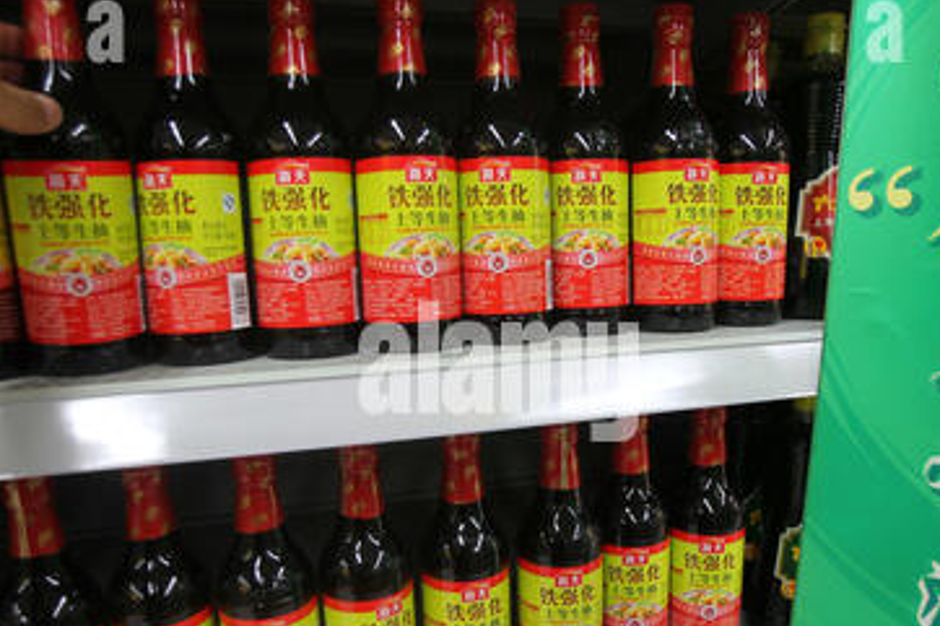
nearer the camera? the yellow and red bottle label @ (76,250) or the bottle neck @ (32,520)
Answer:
The yellow and red bottle label.
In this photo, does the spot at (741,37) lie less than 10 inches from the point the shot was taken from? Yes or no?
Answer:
No.
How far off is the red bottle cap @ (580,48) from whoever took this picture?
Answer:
Approximately 61 centimetres.
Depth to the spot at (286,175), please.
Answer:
Approximately 52 centimetres.
